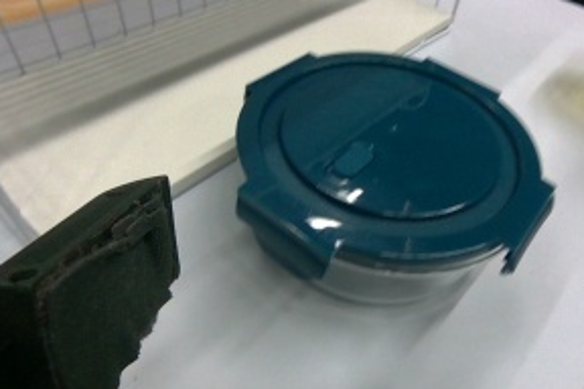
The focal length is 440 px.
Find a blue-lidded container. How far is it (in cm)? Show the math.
Position in the image: (392, 173)
Edge pixels: (244, 179), (546, 179)
Size in pixels = 546 - 244 = 302 px
Real size ≈ 13.7 cm
Depth = focal length * real size / size in pixels = 440 * 13.7 / 302 = 20.0 cm
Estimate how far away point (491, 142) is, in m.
0.22
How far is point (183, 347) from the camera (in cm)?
19.9
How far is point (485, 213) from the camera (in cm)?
18.7
